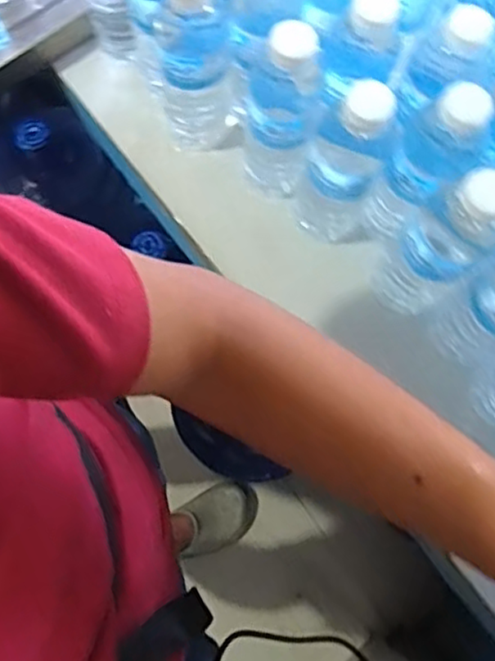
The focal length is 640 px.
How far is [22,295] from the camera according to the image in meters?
0.224

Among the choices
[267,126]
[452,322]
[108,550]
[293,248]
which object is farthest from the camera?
[293,248]

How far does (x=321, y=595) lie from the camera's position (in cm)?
131.7

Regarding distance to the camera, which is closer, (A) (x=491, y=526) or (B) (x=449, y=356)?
(A) (x=491, y=526)

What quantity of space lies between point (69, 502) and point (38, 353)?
164 millimetres

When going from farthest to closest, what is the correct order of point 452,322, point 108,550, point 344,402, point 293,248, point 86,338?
point 293,248, point 452,322, point 108,550, point 344,402, point 86,338

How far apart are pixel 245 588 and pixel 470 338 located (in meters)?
0.897

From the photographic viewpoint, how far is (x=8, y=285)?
21.9 centimetres

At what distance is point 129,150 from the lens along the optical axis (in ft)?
2.090

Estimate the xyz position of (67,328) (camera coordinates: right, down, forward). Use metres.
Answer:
(-0.068, -0.002, 0.240)

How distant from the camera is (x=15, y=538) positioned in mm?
317

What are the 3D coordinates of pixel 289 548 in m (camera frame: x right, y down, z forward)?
(0.078, 0.412, 1.348)

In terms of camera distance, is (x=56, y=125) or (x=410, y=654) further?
(x=410, y=654)

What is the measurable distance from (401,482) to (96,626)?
184 mm

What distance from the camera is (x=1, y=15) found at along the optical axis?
0.587 meters

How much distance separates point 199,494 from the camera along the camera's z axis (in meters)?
1.332

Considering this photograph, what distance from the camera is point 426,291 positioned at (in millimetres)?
561

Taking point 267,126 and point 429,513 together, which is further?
point 267,126

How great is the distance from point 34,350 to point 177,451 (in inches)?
44.76

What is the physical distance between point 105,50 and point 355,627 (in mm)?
1118

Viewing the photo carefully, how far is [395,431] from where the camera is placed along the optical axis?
0.316 m

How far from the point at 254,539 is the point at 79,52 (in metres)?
1.022

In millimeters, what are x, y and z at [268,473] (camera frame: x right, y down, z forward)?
(30, 207, 1017)
